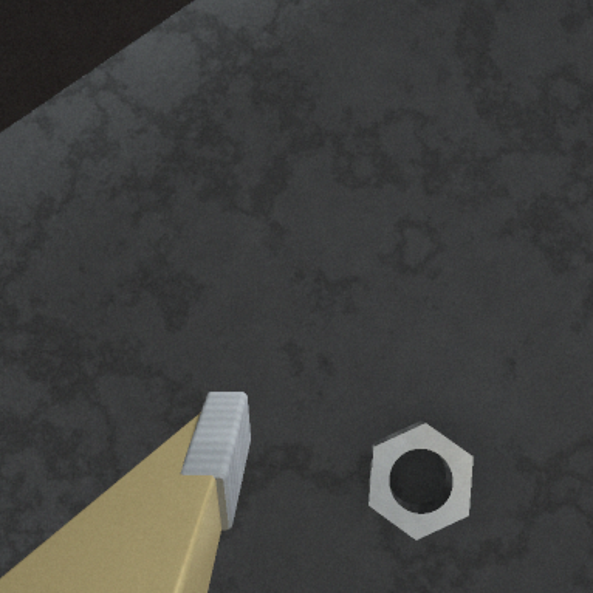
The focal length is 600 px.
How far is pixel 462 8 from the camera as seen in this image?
0.904ft

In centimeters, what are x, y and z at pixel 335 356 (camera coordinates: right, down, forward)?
(1.7, 2.6, 25.7)

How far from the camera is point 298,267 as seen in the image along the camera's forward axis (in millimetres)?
265

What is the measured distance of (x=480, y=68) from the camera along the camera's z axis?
0.270 meters

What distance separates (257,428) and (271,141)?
12.6 cm

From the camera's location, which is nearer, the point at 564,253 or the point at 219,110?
the point at 564,253

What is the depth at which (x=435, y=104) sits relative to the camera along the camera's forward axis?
27.0cm

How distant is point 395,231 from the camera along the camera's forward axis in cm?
26.3

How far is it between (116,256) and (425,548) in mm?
182

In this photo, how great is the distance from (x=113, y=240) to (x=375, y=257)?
11.5 cm

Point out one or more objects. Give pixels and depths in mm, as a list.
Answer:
- nut (437, 507): 226 mm

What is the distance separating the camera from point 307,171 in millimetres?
271

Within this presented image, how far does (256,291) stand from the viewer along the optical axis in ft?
0.869

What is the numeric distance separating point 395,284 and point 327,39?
0.116 m

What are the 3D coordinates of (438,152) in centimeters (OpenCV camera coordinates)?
(6.3, -6.4, 26.6)

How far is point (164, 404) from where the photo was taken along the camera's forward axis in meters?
0.261
